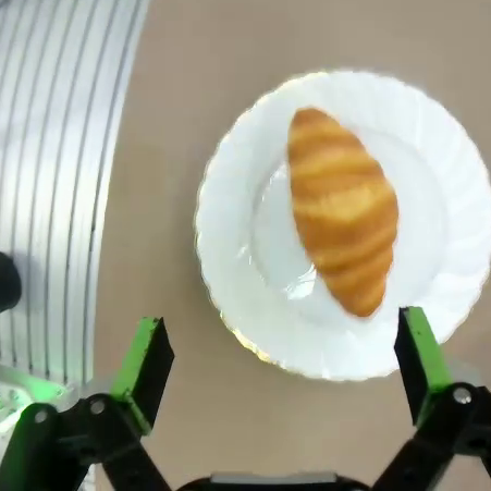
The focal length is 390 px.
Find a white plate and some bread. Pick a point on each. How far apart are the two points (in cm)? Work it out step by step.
White plate: at (271, 297), depth ≈ 28.3 cm
Bread: at (343, 197), depth ≈ 23.1 cm
Difference in the image plane ≈ 8.0 cm
Depth difference = 28.3 - 23.1 = 5.2 cm
Distance = sqrt(difference in the image plane^2 + depth difference^2) = sqrt(8.0^2 + 5.2^2) = 9.5 cm
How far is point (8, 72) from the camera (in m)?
0.398
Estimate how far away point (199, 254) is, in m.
0.273
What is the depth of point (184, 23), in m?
0.264
